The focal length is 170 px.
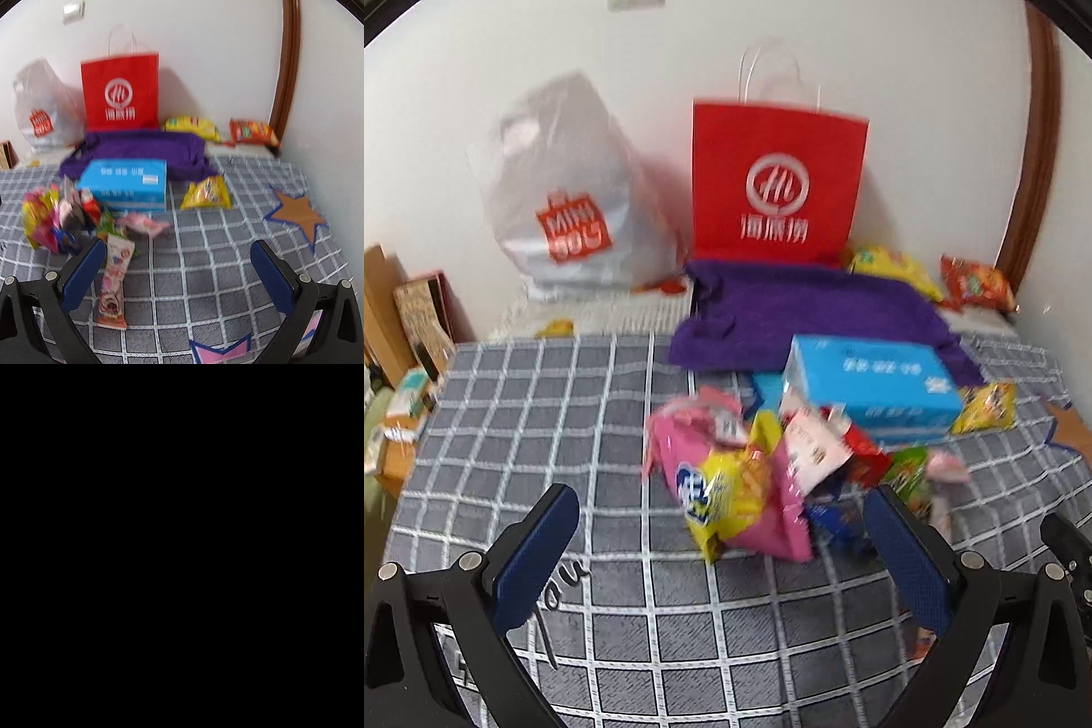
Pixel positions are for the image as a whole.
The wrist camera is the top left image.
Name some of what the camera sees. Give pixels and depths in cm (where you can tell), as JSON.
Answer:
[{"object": "blue carton", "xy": [126, 182], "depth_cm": 26.7}, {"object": "red paper bag", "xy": [121, 94], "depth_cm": 42.5}, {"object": "light switch", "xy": [73, 10]}]

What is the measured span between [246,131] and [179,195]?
1.232 feet

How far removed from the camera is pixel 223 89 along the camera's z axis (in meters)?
0.535

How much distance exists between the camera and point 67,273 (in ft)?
0.199

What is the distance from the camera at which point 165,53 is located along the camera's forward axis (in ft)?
1.436

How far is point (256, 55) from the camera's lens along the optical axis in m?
0.442

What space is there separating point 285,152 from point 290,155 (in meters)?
0.030

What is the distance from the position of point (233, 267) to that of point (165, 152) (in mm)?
327

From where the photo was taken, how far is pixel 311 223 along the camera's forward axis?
0.911ft

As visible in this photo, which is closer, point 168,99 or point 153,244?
point 153,244

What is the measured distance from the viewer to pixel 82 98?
1.600 ft

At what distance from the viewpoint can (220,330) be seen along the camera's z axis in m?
0.149

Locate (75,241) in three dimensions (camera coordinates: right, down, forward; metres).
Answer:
(-0.153, 0.084, 0.203)

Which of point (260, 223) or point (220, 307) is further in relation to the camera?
point (260, 223)

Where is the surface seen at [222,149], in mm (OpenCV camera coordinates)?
(125, -100, 511)

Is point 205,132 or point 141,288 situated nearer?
point 141,288

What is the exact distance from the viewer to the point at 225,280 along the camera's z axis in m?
0.201

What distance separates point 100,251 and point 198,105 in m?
0.582
